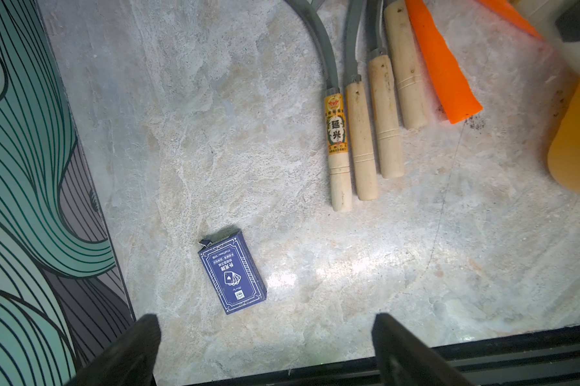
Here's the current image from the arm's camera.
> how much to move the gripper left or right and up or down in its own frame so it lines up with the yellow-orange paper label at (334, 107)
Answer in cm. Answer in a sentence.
The in-plane displacement from the gripper axis to the yellow-orange paper label at (334, 107) amounts to 8.0 centimeters right and 6.2 centimeters up.
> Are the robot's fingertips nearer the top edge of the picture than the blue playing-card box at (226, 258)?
No.
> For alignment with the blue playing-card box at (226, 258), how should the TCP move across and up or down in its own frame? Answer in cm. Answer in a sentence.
To line the gripper up with the blue playing-card box at (226, 258) in its own frame, it should move 5.0 centimeters left and 10.7 centimeters down.
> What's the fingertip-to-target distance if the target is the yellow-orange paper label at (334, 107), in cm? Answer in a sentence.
Measured from the fingertips, the yellow-orange paper label at (334, 107) is 22.8 centimeters away.
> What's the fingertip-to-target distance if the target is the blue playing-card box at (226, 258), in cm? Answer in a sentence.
Measured from the fingertips, the blue playing-card box at (226, 258) is 19.8 centimeters away.
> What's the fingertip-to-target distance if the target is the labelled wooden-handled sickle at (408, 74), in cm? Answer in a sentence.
Measured from the fingertips, the labelled wooden-handled sickle at (408, 74) is 27.5 centimeters away.
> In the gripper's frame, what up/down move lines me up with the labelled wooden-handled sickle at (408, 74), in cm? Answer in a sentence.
The TCP, moving up or down in gripper coordinates to center on the labelled wooden-handled sickle at (408, 74), needs to go 9.3 centimeters up.
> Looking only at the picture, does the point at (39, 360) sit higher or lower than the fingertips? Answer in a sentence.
In the picture, the point at (39, 360) appears lower than the fingertips.
